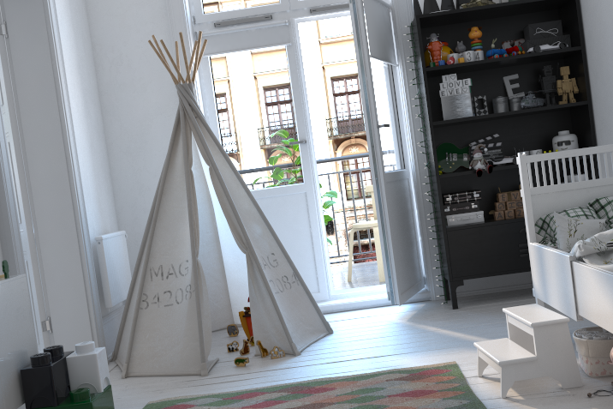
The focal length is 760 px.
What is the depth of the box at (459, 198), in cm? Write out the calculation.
Endpoints: (443, 200), (480, 194)
Real span ≈ 22.4 cm
Apparent span = √((480 − 443)² + (200 − 194)²) = 37 px
Depth = focal length × real span / apparent span = 760 × 22.4 / 37 = 460.1 cm
